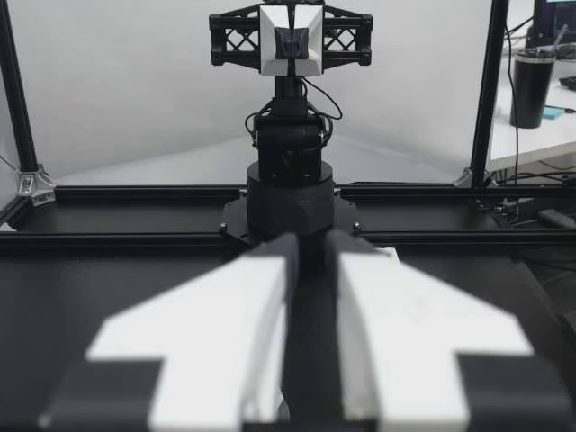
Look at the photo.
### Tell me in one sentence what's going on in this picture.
A robot's blurry white and black gripper fingers point over a dark surface toward another black and white robotic device mounted on a round black base, with a pale backdrop behind it.

### Which is nearer to us in this shot, the surface at <167, 76> or the surface at <69, 298>?
surface at <69, 298>

### Does the tumbler at <534, 85> appear deeper in the image than the surface at <423, 246>? (yes/no)
yes

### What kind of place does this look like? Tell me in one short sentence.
It looks like a robotics workspace with a dark surface and a black metal frame.

### Estimate depth: the surface at <435, 17>. I need it in inches. Leave out the unit.
34.1

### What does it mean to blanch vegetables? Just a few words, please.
Boil briefly, then chill in ice water

### How far is the surface at <183, 251> from where the picture was taken in inches? Leave out the unit.
29.0

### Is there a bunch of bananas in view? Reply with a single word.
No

